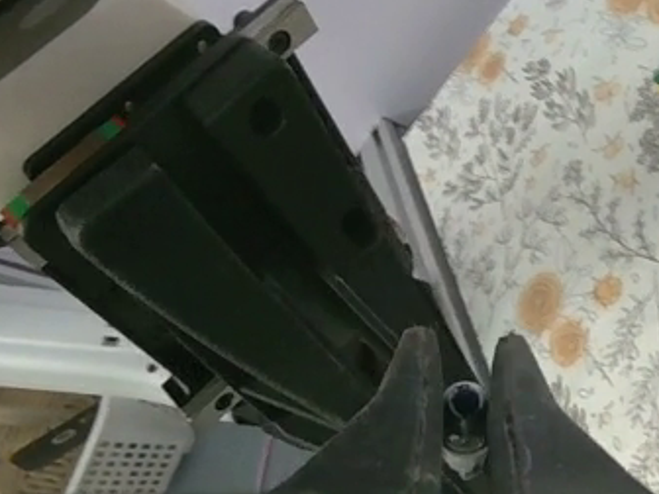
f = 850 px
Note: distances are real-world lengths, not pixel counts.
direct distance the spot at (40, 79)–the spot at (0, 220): 3.1 cm.
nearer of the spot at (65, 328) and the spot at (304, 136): The spot at (304, 136).
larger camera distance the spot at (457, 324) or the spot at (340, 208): The spot at (457, 324).
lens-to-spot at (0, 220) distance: 18.5 cm.
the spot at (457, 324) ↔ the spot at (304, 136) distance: 40.9 cm.
